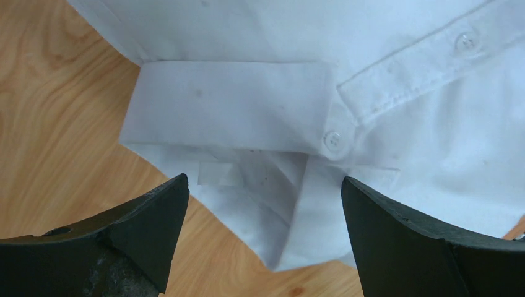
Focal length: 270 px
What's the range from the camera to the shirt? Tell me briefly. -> Maybe 13 centimetres.
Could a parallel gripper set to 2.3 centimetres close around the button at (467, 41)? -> yes
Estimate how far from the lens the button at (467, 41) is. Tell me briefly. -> About 14 centimetres.
